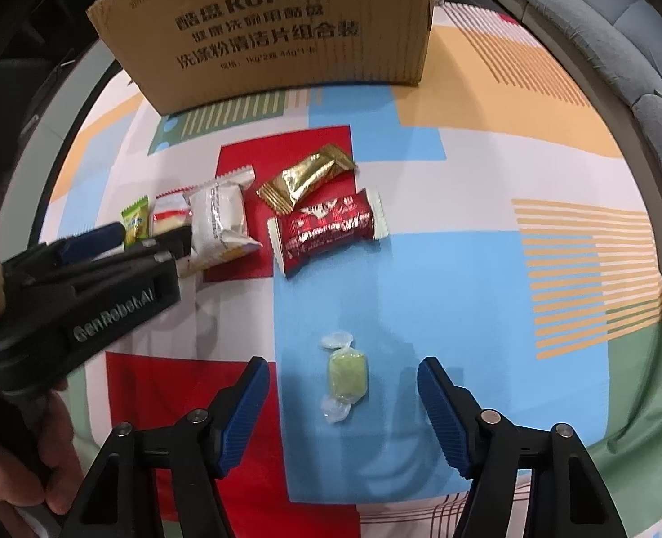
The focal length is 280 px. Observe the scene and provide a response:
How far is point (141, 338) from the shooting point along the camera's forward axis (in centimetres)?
15.4

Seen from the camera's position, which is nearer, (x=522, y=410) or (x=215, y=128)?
(x=522, y=410)

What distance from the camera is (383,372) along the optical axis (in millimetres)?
132

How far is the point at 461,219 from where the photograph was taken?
0.147 metres

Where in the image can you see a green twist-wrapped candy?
[347,374]

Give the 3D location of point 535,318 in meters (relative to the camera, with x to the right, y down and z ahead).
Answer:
(0.119, 0.027, 0.127)

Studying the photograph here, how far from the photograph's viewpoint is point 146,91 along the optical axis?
16.1 cm

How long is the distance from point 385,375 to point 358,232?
2.91 inches

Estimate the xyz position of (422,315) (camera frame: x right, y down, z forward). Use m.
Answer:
(0.047, 0.024, 0.137)

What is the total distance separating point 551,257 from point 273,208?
176mm

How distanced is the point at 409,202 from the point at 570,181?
140mm

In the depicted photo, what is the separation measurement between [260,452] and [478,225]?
18.2 centimetres

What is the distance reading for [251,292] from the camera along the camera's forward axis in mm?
151

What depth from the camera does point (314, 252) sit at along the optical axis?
0.143m

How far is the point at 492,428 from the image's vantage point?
0.062 m

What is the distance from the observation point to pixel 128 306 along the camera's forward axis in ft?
0.236

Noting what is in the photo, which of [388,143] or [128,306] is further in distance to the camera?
[388,143]

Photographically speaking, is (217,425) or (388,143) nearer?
(217,425)
